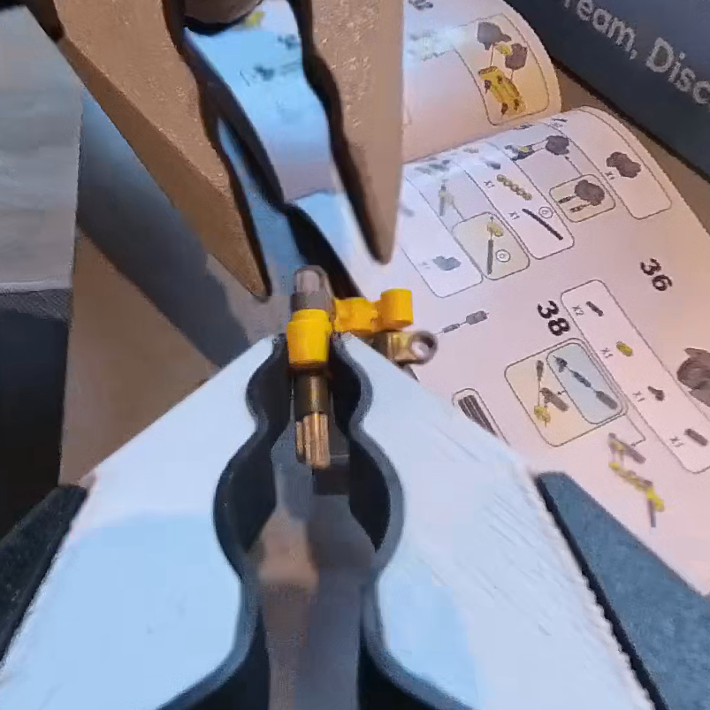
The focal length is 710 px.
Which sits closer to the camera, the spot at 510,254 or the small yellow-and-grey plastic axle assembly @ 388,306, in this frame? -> the small yellow-and-grey plastic axle assembly @ 388,306
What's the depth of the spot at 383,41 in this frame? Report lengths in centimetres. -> 14.7 cm
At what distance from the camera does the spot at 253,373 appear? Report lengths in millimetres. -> 119 mm
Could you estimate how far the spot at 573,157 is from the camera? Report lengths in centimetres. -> 27.3 cm
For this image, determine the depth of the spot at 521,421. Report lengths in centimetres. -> 21.9 cm
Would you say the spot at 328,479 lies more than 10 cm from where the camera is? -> yes
